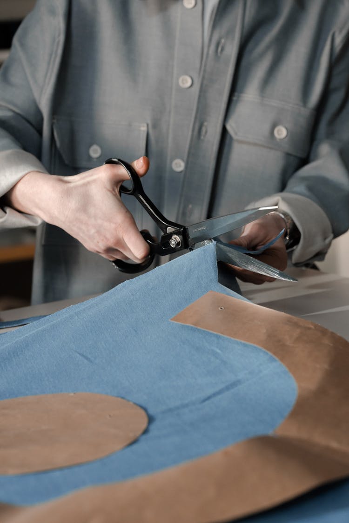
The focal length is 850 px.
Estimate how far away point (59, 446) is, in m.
0.630
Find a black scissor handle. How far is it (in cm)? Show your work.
Pixel: (143, 196)
Endpoints: (112, 158), (171, 229)
Apparent size = √((171 − 112)² + (229 − 158)²) = 92 px
Real size ≈ 9.8 cm
Depth = focal length × real size ÷ apparent size = 850 × 9.8 ÷ 92 = 90.5 cm
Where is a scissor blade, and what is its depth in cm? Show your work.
Pixel: (225, 223)
Endpoints: (189, 235), (276, 206)
Apparent size = √((276 − 189)² + (235 − 206)²) = 92 px
Real size ≈ 9.1 cm
Depth = focal length × real size ÷ apparent size = 850 × 9.1 ÷ 92 = 84.1 cm
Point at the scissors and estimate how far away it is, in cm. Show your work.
Pixel: (194, 233)
Endpoints: (104, 162), (296, 280)
Apparent size = √((296 − 104)² + (280 − 162)²) = 225 px
Real size ≈ 22.9 cm
Depth = focal length × real size ÷ apparent size = 850 × 22.9 ÷ 225 = 86.5 cm
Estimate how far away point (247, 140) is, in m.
1.141
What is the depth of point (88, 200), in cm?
89.0
